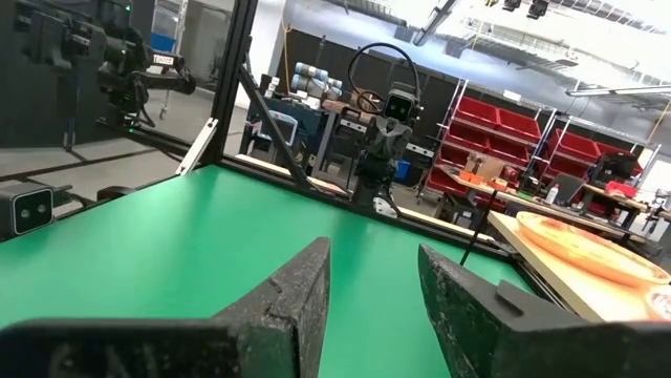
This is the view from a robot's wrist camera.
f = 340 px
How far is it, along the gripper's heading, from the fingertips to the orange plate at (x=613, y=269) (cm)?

18.9

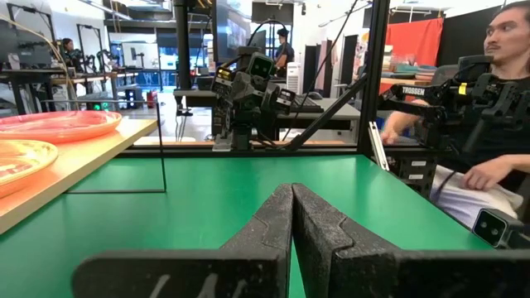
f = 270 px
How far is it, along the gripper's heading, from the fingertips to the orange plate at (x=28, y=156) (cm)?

13.7

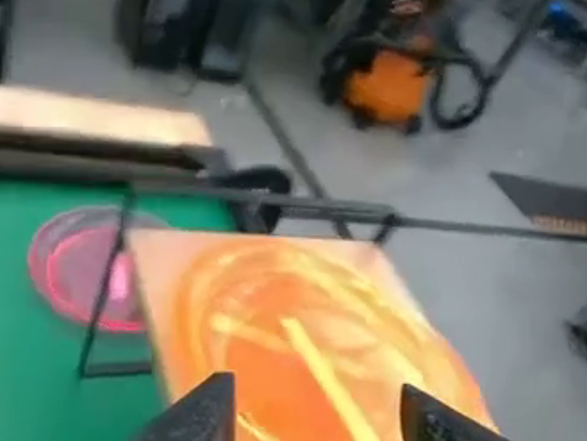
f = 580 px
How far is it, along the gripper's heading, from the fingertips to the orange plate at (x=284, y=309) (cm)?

20.5

